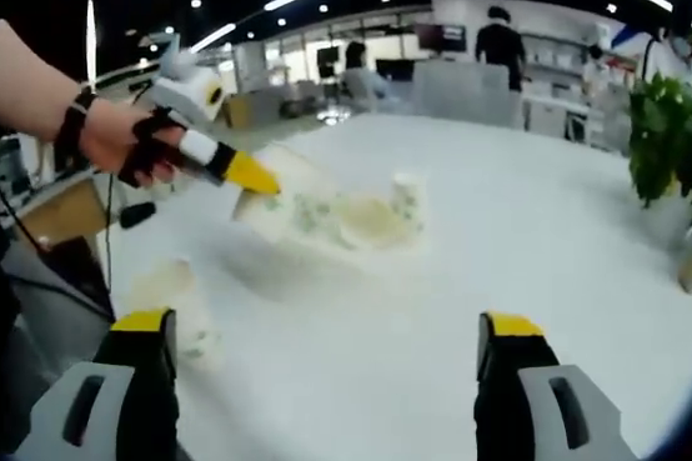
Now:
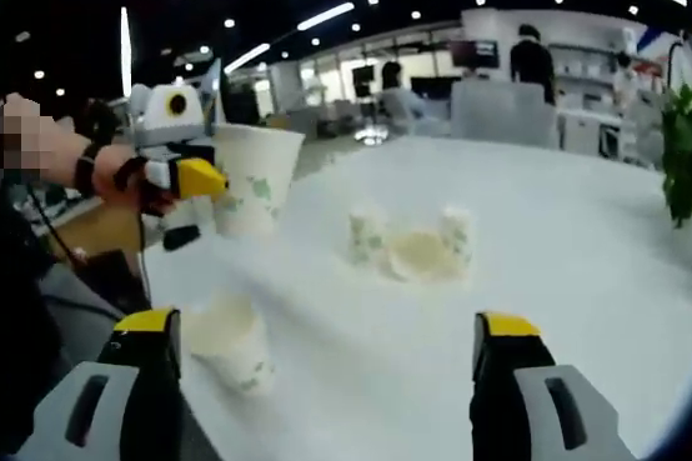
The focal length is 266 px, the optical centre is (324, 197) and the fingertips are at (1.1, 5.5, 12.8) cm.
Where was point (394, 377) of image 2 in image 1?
[343, 348]
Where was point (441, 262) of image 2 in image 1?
[391, 229]
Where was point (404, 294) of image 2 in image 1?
[353, 261]
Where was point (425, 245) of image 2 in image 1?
[376, 212]
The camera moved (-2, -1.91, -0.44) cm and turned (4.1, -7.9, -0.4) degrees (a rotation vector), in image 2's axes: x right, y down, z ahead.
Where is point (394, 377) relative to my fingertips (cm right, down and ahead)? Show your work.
Same point in image 1: (343, 348)
Lens distortion: too large to triangulate
Depth by eye ≈ 20.1 cm
Right of the camera ≈ 6.5 cm
Down from the camera ≈ 16.9 cm
Offset = (right, down, depth) − fingertips = (6.5, 16.9, 20.1) − (1.1, 5.5, 12.8) = (5.4, 11.4, 7.3) cm
Between the fingers? no
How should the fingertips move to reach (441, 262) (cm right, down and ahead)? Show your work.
Same point in image 1: (391, 229)
Lens distortion: too large to triangulate
Depth by eye ≈ 31.2 cm
Right of the camera ≈ 15.1 cm
Down from the camera ≈ 8.5 cm
Offset = (right, down, depth) − fingertips = (15.1, 8.5, 31.2) − (1.1, 5.5, 12.8) = (14.0, 3.0, 18.4) cm
Between the fingers? no
